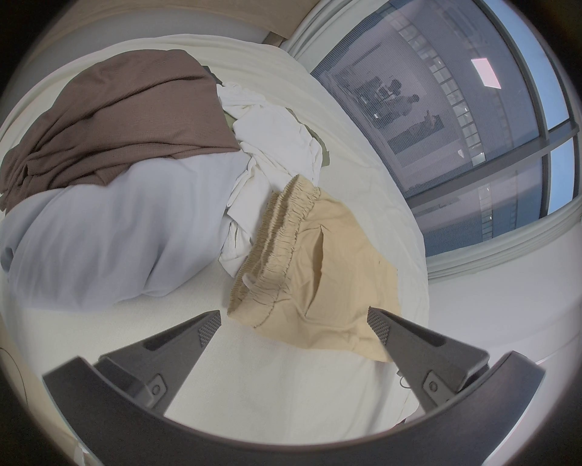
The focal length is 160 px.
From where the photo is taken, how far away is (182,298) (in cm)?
13.2

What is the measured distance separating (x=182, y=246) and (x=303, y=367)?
21.6 centimetres

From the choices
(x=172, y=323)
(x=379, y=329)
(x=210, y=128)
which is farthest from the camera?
(x=210, y=128)

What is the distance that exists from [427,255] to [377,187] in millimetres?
1195

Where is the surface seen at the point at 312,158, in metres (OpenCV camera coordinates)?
(0.039, -0.131, 0.258)

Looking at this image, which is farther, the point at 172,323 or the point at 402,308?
the point at 402,308

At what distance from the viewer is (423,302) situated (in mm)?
618

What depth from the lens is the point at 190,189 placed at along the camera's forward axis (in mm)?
149

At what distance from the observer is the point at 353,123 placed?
0.725 meters

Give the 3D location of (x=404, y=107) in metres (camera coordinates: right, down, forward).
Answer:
(0.728, -0.801, 0.683)

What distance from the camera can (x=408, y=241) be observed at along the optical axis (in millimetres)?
642

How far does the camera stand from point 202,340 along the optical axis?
0.068m

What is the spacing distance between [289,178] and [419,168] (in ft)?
4.015

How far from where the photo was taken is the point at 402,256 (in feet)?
1.739

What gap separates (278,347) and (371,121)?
1283 millimetres

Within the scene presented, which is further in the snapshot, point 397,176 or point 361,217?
point 397,176

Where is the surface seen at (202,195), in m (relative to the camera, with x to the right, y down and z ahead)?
(-0.096, -0.040, 0.154)

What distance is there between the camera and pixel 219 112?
0.562ft

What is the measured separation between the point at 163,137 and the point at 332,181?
0.325 meters

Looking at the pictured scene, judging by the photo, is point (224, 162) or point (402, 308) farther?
point (402, 308)

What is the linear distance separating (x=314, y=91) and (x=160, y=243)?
0.768 m

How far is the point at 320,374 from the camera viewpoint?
184mm

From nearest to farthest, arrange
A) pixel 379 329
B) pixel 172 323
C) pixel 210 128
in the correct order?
1. pixel 379 329
2. pixel 172 323
3. pixel 210 128
